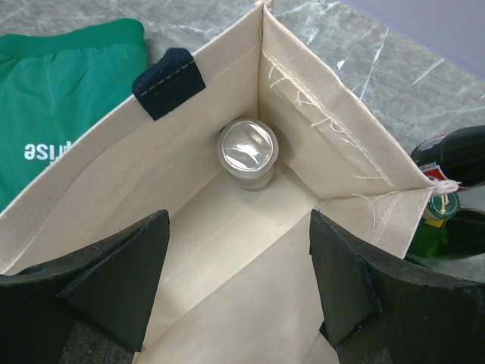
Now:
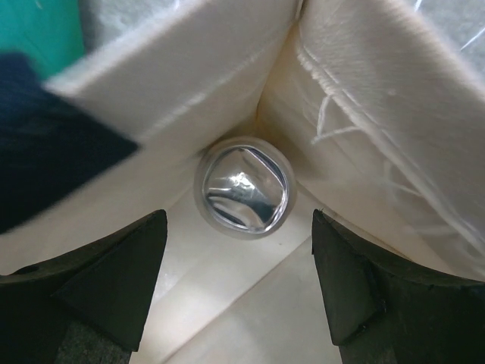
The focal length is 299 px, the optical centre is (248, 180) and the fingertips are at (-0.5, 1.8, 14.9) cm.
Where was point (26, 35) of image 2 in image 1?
[116, 73]
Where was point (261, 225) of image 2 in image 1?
[256, 166]
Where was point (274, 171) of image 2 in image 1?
[264, 135]
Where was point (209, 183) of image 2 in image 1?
[226, 142]
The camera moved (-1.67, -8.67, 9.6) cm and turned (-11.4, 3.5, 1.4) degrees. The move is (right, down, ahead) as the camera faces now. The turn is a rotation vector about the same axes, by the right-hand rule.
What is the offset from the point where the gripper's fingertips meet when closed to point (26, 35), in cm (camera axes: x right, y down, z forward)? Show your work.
Same point in image 1: (116, 73)
Lens distortion: small
Without the rotation = (116, 73) rotated by (11.4, -3.5, -1.4) degrees = (75, -1)
Shift in x = 75 - 26 = 49 px
Pixels from centre = 75 - 248 = -173 px
Depth = (focal length * move right - pixels from centre * move ahead) / shift = (299 * (-1.67) - (-173) * 9.6) / 49 = (-499.33 - (-1660.8)) / 49 = 1161.47 / 49 = 23.7 cm
Right of the camera ≈ -17.8 cm
Down from the camera ≈ -11.6 cm
Offset = (right, down, depth) - fingertips = (-17.8, -11.6, 23.7) - (-0.5, 1.8, 14.9) = (-17.3, -13.4, 8.8) cm
Is that point where the fingertips would close? no
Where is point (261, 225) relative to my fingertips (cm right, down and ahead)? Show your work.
Same point in image 1: (256, 166)
Lens distortion: small
Without the rotation = (256, 166) rotated by (11.4, -3.5, -1.4) degrees = (237, 105)
Shift in y = 105 - 225 = -120 px
Pixels from centre = 105 - 180 = -75 px
Depth = (focal length * move down - pixels from centre * move ahead) / shift = (299 * (-8.67) - (-75) * 9.6) / (-120) = (-2592.33 - (-720)) / (-120) = -1872.33 / (-120) = 15.6 cm
Right of the camera = (x - centre x) * depth / focal length = (261 - 248) * 15.6 / 299 = 0.7 cm
Down from the camera = (y - centre y) * depth / focal length = (225 - 180) * 15.6 / 299 = 2.3 cm
Offset = (right, down, depth) - fingertips = (0.7, 2.3, 15.6) - (-0.5, 1.8, 14.9) = (1.2, 0.5, 0.7) cm
Is that point where the fingertips would close? yes
